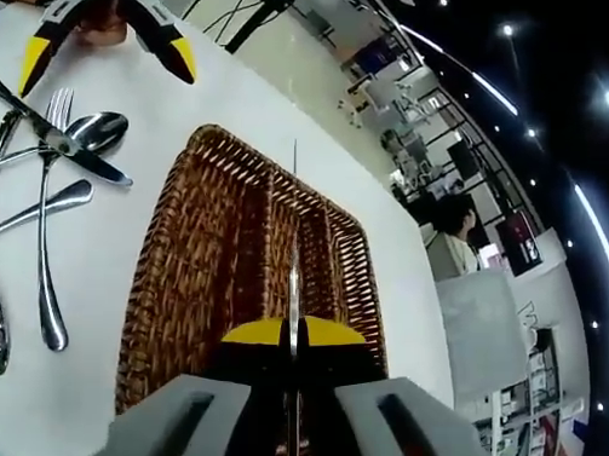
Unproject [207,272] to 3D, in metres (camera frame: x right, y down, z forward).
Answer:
(-0.079, 0.038, 0.197)

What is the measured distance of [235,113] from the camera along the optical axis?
0.327 metres

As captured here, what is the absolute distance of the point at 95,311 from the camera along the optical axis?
12.4 cm

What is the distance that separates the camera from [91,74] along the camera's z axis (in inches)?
6.29

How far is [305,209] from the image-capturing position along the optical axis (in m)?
0.313

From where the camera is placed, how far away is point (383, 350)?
26.1 centimetres

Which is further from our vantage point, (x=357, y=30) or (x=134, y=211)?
(x=357, y=30)

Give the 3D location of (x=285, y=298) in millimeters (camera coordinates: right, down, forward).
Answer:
(-18, 70, 245)

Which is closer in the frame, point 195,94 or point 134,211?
point 134,211

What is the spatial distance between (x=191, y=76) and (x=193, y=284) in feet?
0.592

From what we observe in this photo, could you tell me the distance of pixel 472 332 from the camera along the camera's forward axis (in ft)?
2.179

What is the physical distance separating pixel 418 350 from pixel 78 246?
58.9 centimetres

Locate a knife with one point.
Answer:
[292,286]

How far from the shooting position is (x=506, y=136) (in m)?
3.544

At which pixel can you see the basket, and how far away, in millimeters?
[194, 286], 183 millimeters

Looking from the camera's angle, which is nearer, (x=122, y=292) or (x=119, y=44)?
(x=122, y=292)

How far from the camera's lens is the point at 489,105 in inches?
139.75

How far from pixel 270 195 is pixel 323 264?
0.310ft

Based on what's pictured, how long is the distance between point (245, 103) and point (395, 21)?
5.878m
